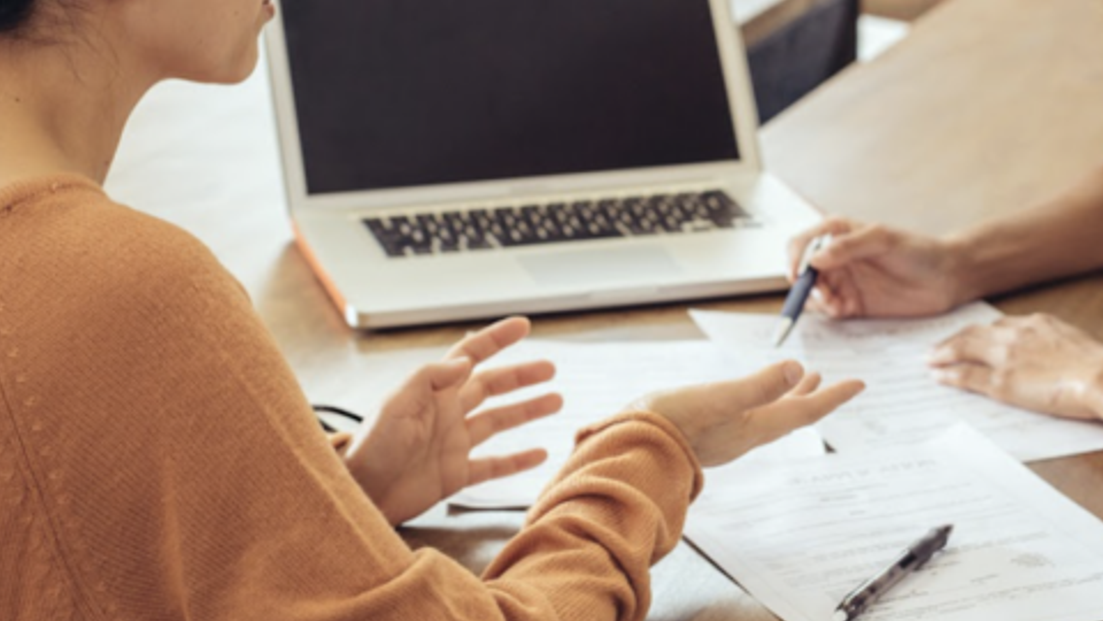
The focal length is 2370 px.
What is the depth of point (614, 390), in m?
1.543
